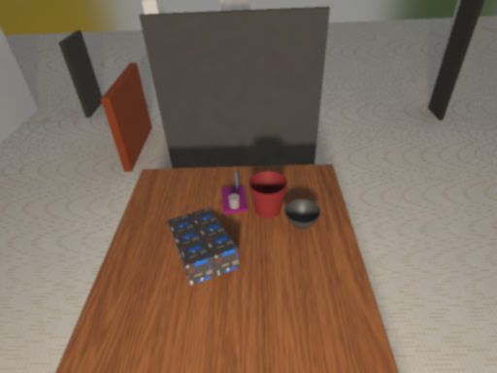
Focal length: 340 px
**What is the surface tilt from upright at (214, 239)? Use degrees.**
74°

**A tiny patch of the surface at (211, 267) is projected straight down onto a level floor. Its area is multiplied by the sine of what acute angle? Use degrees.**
0°

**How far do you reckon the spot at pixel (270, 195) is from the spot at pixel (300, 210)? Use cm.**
10.2 cm

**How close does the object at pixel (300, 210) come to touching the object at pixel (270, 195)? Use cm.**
1.4 cm

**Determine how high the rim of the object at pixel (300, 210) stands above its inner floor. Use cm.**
3.6 cm

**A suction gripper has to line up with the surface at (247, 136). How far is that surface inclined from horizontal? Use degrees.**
90°

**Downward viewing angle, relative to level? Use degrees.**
38°

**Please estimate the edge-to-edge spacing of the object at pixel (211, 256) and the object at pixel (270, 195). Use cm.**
9.6 cm

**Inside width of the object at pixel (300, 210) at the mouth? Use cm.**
7.9 cm

